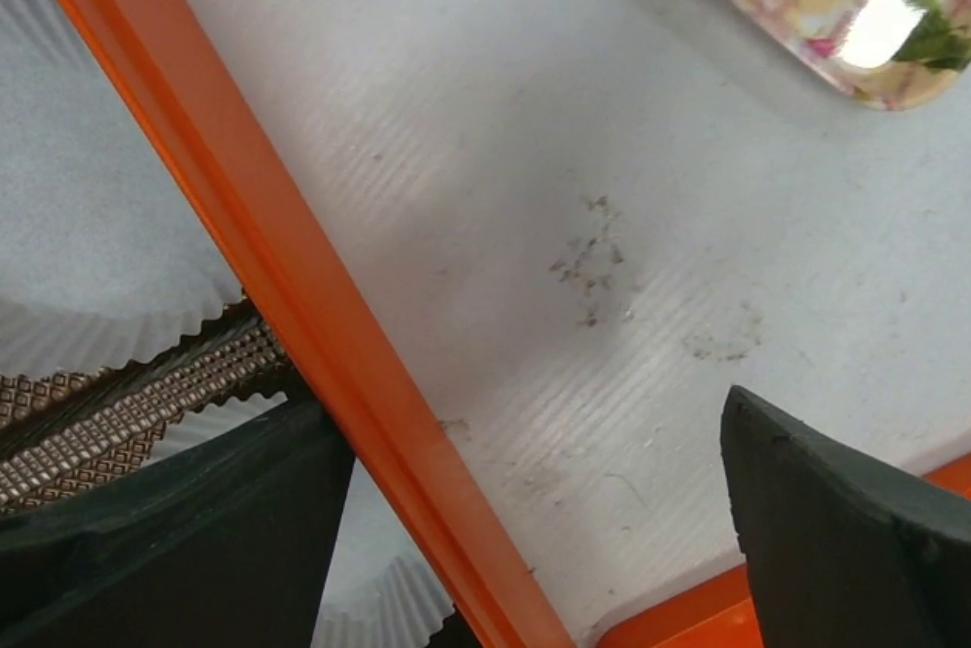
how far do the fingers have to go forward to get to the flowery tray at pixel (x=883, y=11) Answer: The flowery tray at pixel (x=883, y=11): 0.099 meters.
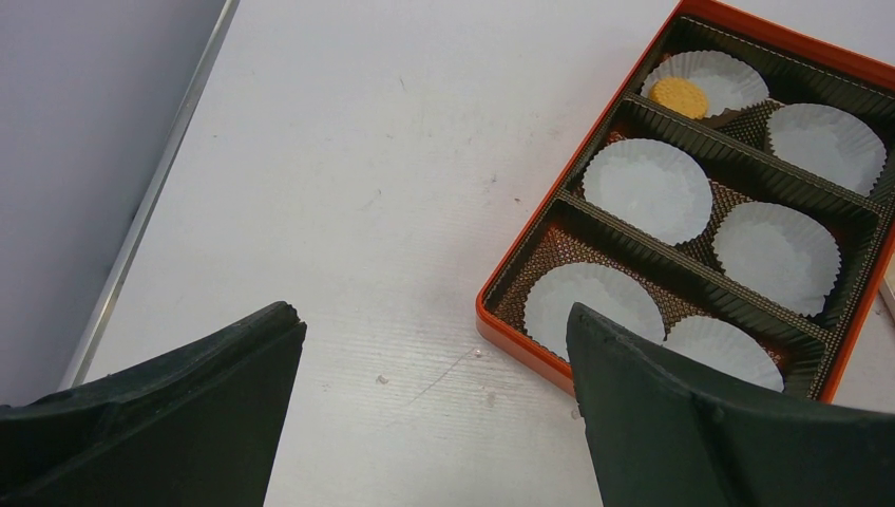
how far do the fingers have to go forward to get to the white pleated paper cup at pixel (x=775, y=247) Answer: The white pleated paper cup at pixel (x=775, y=247): 0.141 meters.
